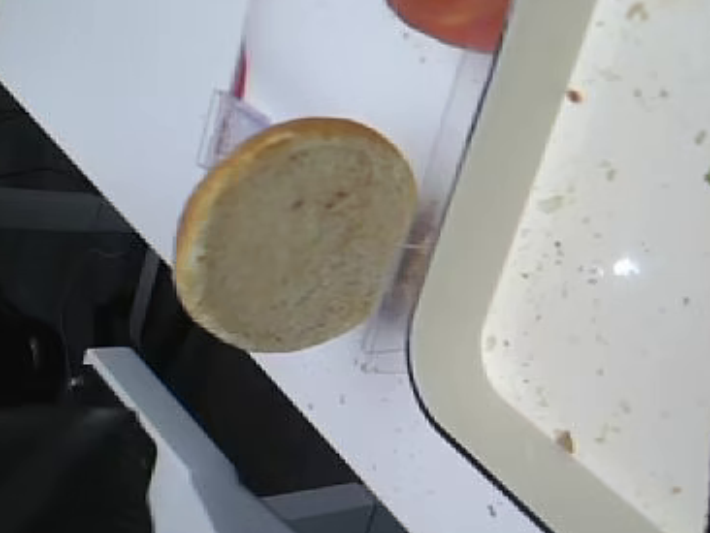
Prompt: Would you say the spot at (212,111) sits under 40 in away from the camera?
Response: Yep

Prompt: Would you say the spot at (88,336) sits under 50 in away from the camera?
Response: Nope

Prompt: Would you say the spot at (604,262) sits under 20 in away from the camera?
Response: Yep

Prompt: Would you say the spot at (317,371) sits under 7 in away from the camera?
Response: Nope

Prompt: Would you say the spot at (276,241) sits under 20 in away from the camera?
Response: Yep

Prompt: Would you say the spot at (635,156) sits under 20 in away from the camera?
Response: Yep

